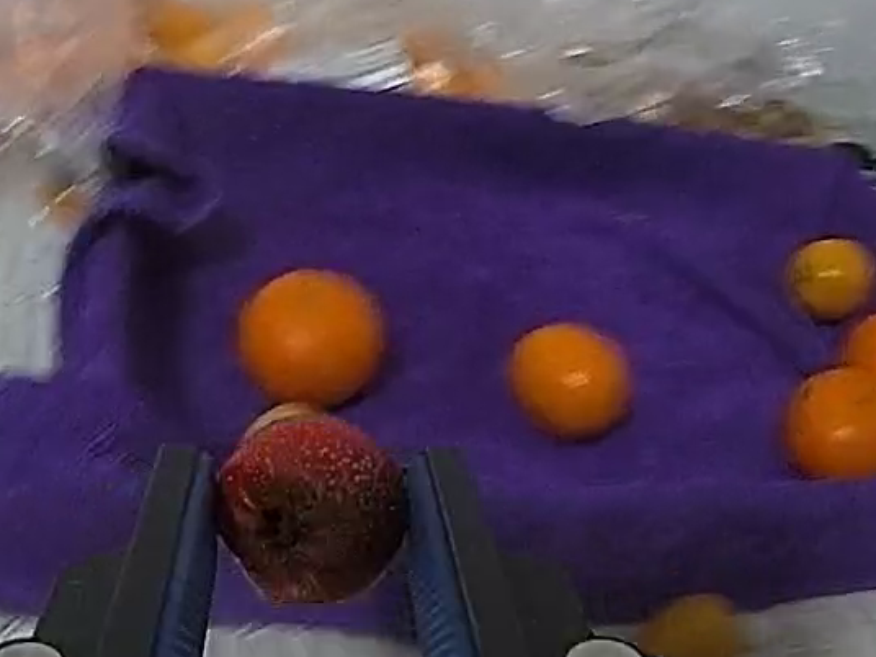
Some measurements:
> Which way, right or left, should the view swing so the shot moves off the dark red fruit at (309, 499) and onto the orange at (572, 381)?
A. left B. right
B
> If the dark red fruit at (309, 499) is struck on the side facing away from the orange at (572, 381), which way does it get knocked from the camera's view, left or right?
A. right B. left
A
